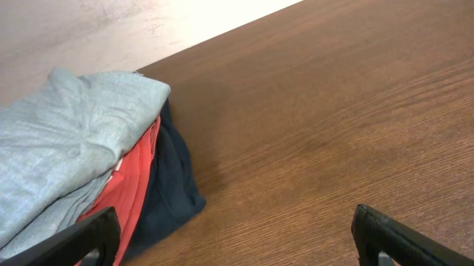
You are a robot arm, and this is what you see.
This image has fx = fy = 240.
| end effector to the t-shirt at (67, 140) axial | 12 cm |
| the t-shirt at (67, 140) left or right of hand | left |
